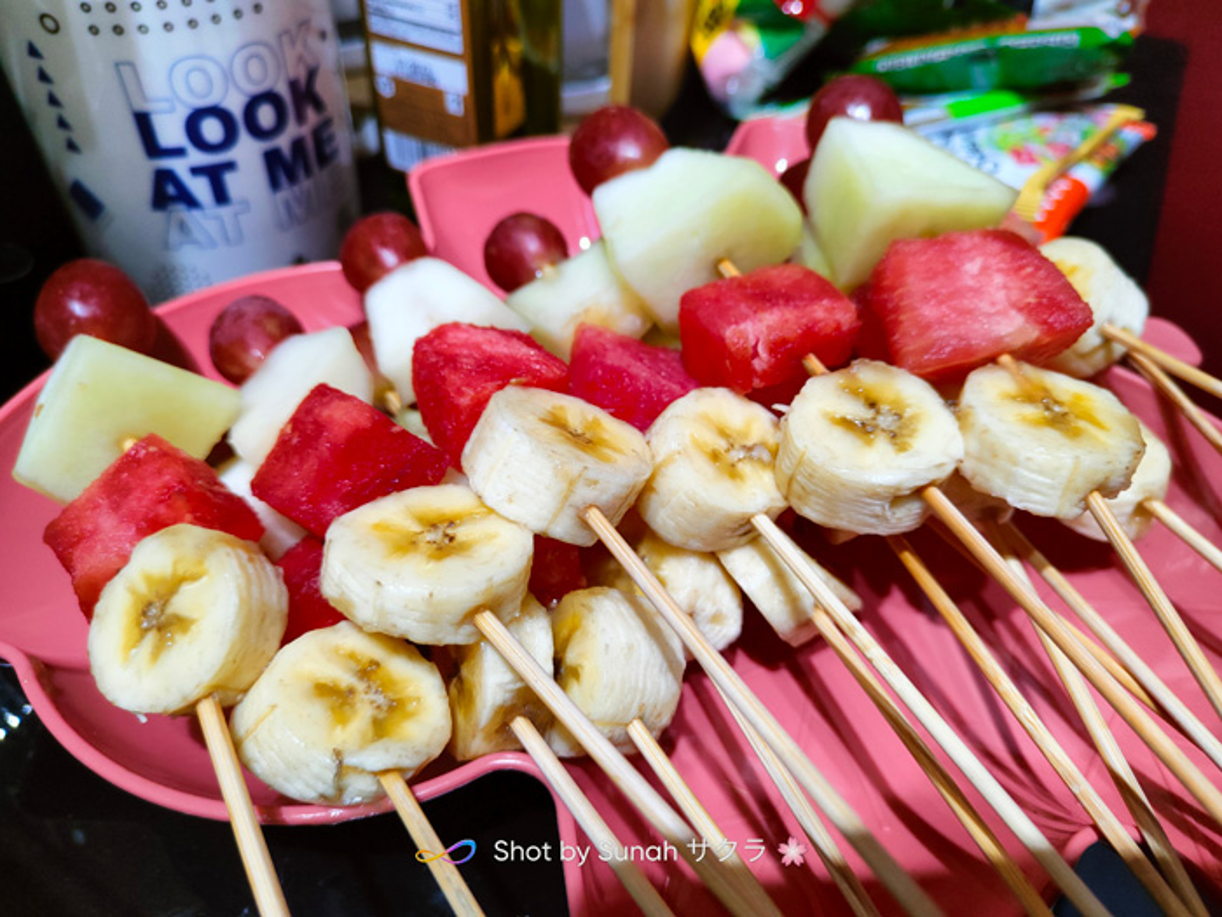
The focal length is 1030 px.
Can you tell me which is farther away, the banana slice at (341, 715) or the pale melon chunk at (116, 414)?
the pale melon chunk
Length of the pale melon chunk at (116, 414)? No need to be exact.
around 4 centimeters
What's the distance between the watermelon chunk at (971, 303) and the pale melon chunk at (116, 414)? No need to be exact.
around 15 centimeters
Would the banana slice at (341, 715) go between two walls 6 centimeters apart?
yes
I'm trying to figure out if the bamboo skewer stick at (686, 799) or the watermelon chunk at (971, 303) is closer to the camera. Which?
the bamboo skewer stick
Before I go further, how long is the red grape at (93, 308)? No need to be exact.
around 2 centimeters
